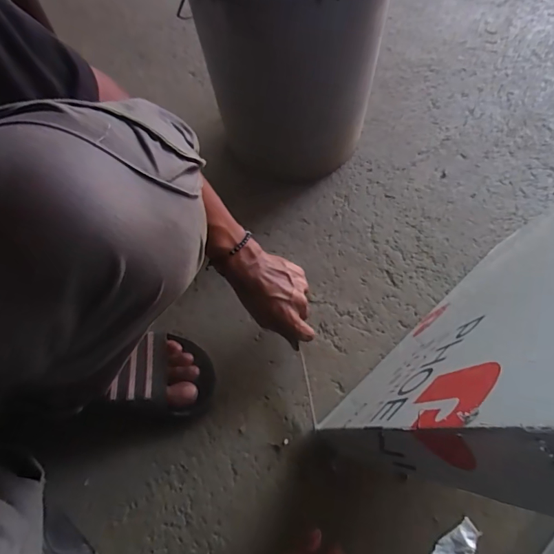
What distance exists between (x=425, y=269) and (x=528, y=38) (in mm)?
660

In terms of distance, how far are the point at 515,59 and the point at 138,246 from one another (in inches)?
38.67

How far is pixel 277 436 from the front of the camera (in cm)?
54.5

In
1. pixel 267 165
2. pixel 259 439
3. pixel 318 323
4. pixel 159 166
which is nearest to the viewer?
pixel 159 166

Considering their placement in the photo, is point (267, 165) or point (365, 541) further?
point (267, 165)

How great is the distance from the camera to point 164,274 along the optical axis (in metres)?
0.228

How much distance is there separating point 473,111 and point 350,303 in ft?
1.593

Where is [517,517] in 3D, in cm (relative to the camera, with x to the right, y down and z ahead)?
(26.8, 26.5, 48.4)

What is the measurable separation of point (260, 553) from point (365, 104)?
2.096 ft

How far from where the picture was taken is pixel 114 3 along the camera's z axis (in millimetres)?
1130

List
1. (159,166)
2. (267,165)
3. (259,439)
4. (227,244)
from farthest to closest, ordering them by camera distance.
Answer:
(267,165), (259,439), (227,244), (159,166)

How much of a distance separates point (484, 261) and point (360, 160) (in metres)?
0.277

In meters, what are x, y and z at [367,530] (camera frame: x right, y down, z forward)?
(0.103, 0.286, 0.495)

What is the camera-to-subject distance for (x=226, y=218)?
0.475 m

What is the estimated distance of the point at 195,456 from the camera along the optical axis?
540mm

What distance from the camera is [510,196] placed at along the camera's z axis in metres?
0.695

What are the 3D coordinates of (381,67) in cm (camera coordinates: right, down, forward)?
(23.0, -46.5, 87.4)

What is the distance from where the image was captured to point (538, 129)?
2.495 feet

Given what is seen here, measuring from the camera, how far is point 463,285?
63.3 cm

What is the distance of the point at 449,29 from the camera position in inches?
36.11

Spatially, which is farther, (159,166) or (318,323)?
(318,323)

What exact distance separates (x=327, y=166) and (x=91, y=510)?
25.52 inches

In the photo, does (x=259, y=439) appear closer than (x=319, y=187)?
Yes
